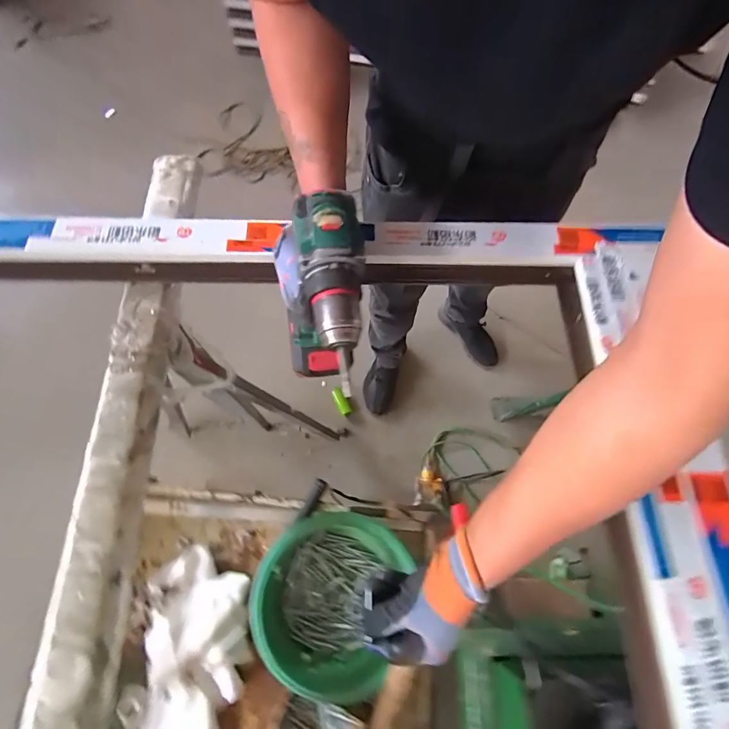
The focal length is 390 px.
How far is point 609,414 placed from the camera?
277 millimetres

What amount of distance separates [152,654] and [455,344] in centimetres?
115.6

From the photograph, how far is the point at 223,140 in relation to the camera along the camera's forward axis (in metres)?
2.037

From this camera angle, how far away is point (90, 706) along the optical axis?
0.365 metres

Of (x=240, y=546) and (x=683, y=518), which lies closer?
(x=683, y=518)

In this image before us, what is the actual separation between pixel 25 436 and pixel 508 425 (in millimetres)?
1713

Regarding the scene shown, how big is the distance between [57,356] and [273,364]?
97.9cm

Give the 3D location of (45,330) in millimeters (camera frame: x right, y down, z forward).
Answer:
(-1204, -127, 1481)

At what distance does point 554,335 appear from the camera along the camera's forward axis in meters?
1.290

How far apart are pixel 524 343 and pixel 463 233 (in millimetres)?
991

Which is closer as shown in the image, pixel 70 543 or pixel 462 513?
pixel 70 543

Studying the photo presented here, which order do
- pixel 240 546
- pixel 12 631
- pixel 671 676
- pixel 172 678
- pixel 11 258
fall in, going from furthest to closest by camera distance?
pixel 12 631 → pixel 240 546 → pixel 172 678 → pixel 11 258 → pixel 671 676

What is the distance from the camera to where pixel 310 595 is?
1.894 ft

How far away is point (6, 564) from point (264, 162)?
6.121 feet

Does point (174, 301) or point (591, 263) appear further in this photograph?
point (174, 301)

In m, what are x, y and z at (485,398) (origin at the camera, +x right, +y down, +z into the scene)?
(0.409, 0.116, 1.329)

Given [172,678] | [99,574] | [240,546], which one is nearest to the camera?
[99,574]

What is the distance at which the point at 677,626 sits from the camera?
1.128 ft

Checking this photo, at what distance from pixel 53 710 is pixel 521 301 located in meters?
1.460

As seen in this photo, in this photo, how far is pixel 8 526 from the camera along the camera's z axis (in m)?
1.423

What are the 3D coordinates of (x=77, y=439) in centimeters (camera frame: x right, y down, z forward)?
(-120.8, 31.8, 165.5)

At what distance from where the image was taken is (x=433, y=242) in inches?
18.65

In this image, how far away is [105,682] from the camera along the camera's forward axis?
1.274 feet
